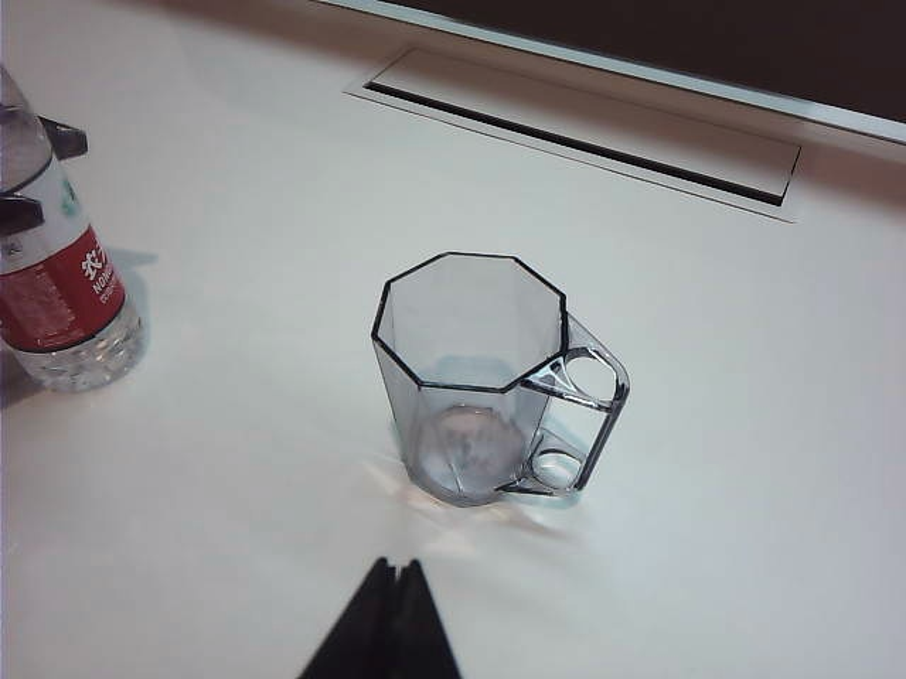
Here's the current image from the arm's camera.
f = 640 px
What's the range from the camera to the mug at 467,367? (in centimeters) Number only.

32.3

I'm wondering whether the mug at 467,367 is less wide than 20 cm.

Yes.

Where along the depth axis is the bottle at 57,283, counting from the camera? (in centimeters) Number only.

30.4

